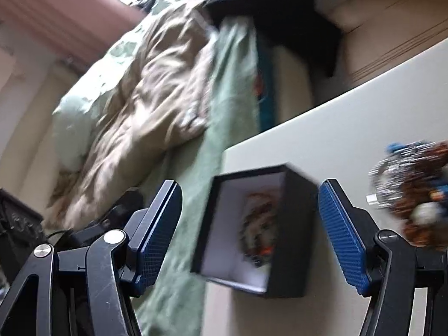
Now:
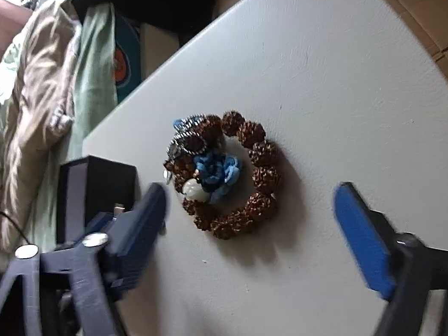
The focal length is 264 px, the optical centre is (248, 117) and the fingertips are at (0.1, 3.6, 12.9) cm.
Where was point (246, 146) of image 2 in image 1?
out of view
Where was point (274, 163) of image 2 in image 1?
out of view
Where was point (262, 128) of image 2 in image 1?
out of view
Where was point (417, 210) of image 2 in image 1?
out of view
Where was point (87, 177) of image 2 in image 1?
[282, 190]
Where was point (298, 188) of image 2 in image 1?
out of view
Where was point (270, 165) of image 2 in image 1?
out of view
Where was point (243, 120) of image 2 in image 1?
out of view
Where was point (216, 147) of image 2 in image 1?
[445, 174]
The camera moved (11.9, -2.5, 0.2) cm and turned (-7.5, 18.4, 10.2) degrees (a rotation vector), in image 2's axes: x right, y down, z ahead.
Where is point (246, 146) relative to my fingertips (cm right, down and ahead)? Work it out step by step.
In image 1: out of view, so can't triangulate
Depth by eye ≈ 17.4 cm
Right of the camera = (x − centre x) × depth ÷ focal length = (246 − 248) × 17.4 ÷ 264 = -0.1 cm
Down from the camera = (y − centre y) × depth ÷ focal length = (146 − 117) × 17.4 ÷ 264 = 1.9 cm
From the fingertips = (right, down, depth) − fingertips = (-0.1, 1.9, 17.4) − (0.1, 3.6, 12.9) = (-0.2, -1.7, 4.5) cm
Between the fingers? no
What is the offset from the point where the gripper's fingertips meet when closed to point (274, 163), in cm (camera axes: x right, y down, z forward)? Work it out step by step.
In image 1: out of view, so can't triangulate
Depth by eye ≈ 16.5 cm
Right of the camera = (x − centre x) × depth ÷ focal length = (274 − 248) × 16.5 ÷ 264 = 1.6 cm
Down from the camera = (y − centre y) × depth ÷ focal length = (163 − 117) × 16.5 ÷ 264 = 2.9 cm
From the fingertips = (right, down, depth) − fingertips = (1.6, 2.9, 16.5) − (0.1, 3.6, 12.9) = (1.5, -0.7, 3.6) cm
Between the fingers? no
